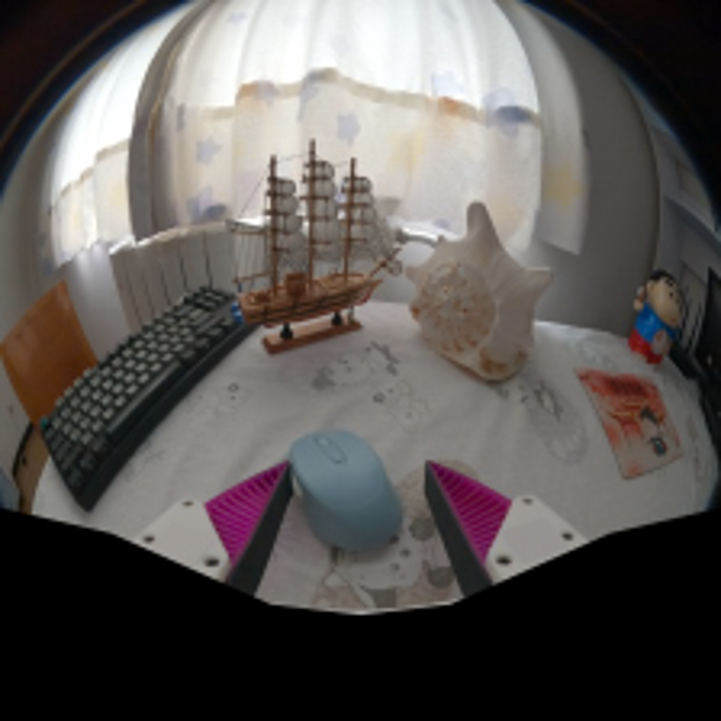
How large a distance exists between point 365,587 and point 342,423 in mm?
145

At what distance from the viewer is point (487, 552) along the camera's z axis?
0.222 feet

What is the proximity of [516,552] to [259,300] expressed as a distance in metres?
0.296

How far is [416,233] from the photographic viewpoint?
0.547 meters

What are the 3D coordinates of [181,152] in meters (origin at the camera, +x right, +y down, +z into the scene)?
(-0.407, -0.470, 0.395)

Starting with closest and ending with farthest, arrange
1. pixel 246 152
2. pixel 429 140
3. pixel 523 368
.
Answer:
pixel 523 368 → pixel 429 140 → pixel 246 152

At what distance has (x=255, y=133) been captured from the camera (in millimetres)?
406

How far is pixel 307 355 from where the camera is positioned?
1.071ft

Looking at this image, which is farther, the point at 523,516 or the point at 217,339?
the point at 217,339

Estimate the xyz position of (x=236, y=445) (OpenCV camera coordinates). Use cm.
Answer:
(-10.5, 7.3, 21.5)

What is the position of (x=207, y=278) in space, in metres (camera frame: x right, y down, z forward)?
(-0.373, -0.197, 0.593)

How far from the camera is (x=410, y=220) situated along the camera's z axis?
533 mm

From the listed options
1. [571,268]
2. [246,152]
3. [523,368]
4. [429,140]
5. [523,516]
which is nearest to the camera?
[523,516]

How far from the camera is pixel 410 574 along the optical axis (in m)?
0.141

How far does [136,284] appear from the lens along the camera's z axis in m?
0.602

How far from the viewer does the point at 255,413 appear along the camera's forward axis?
0.247 meters

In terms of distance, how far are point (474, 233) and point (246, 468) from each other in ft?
1.111

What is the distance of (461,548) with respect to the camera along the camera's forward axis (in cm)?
8.0

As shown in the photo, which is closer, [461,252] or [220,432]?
[220,432]

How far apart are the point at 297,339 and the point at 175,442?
189mm

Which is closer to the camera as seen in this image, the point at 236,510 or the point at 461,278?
the point at 236,510

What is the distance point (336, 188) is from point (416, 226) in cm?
33.9

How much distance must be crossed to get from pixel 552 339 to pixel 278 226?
1.443 feet
